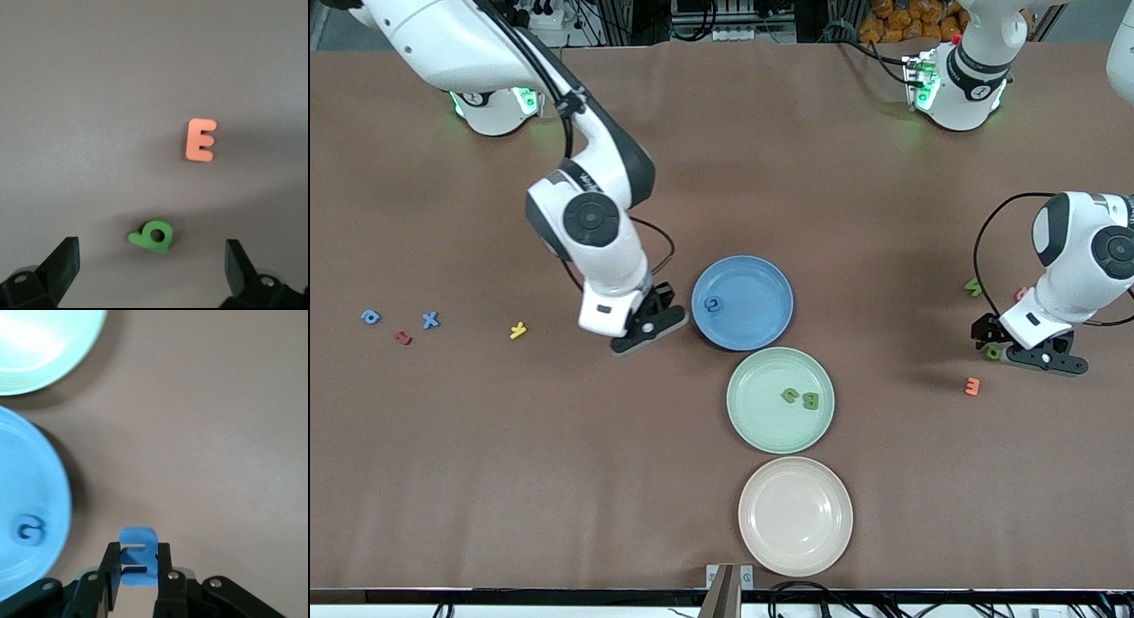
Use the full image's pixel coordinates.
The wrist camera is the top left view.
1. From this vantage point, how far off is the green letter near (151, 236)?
Close to 0.199 metres.
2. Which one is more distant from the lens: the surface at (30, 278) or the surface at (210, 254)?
The more distant is the surface at (210, 254).
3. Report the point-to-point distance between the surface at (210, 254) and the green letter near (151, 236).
Somewhere around 0.049 metres.
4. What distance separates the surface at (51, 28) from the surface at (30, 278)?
Just about 0.184 metres.
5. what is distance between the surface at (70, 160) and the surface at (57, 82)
The distance is about 0.064 metres.
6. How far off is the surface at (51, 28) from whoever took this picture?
Estimated at 0.204 metres.
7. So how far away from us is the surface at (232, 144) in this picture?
Approximately 0.193 metres.
